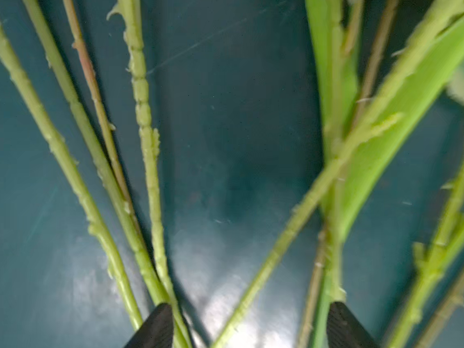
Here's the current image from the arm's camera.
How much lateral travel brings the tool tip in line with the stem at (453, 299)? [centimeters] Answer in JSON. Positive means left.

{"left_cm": -11.0}

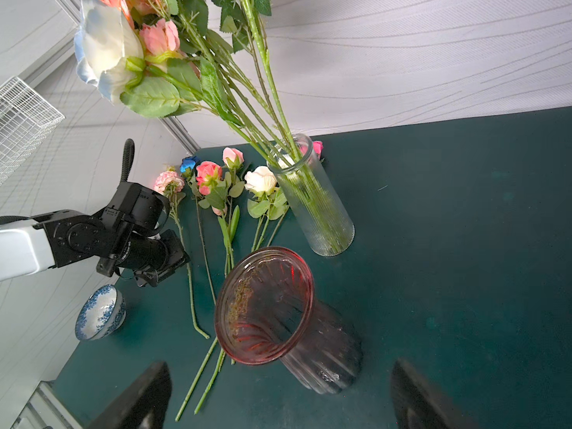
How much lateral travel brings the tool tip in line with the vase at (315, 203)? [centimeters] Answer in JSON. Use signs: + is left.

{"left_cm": -6.0}

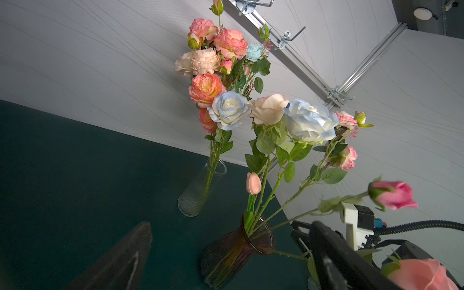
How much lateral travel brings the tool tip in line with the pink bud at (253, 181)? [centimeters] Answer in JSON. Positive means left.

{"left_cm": -5.2}

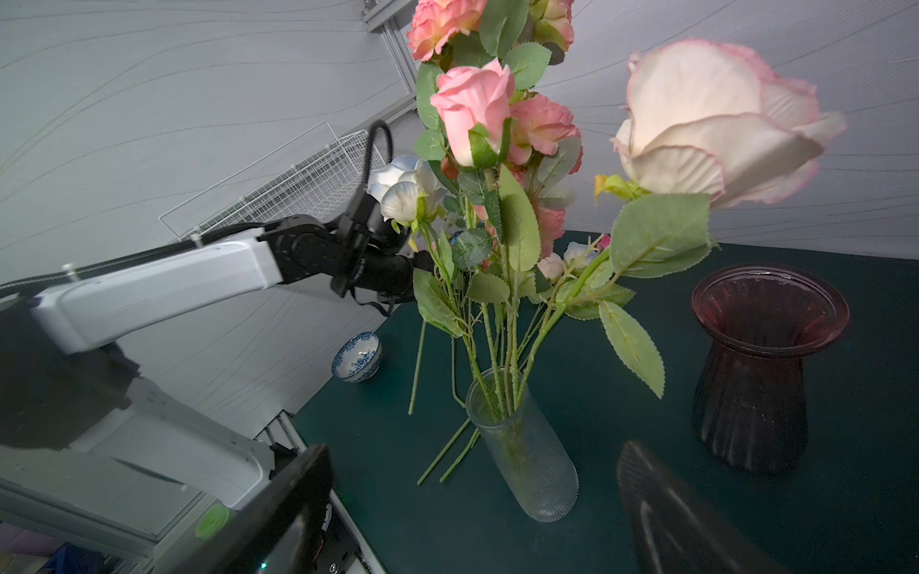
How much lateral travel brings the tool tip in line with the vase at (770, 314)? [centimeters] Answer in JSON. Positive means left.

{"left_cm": -28.0}

